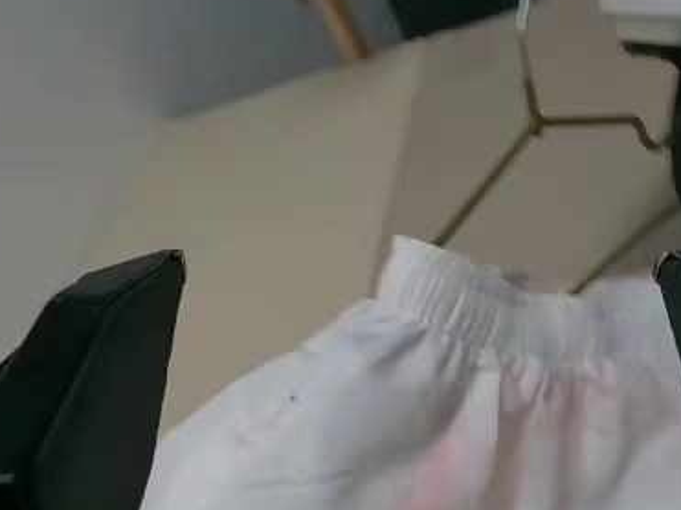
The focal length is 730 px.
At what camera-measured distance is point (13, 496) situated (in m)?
0.060

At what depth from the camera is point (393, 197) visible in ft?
2.027

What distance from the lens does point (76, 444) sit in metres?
0.067

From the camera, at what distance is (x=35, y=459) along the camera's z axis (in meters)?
0.061

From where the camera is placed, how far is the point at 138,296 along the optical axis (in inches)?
3.34

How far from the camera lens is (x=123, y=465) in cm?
7.7

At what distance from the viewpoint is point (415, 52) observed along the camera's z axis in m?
0.805

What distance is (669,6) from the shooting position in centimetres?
30.2

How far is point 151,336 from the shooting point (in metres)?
0.089
